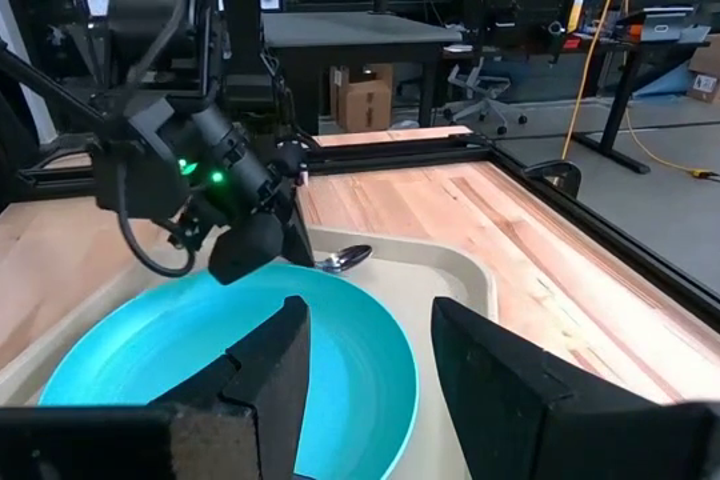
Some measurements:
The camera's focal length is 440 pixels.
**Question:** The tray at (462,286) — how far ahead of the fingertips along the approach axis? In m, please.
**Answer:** Approximately 0.285 metres

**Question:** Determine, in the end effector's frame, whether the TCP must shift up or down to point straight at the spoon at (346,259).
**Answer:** Down

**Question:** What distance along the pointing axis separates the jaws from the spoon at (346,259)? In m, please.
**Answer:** Approximately 0.315 metres

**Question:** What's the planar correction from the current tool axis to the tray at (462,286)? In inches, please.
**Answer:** Right by 4.3 inches, then down by 5.2 inches

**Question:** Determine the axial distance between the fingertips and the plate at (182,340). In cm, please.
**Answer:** Approximately 21.0 centimetres

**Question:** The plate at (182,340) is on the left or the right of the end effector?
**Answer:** Left

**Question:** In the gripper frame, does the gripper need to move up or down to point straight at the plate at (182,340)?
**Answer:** Down

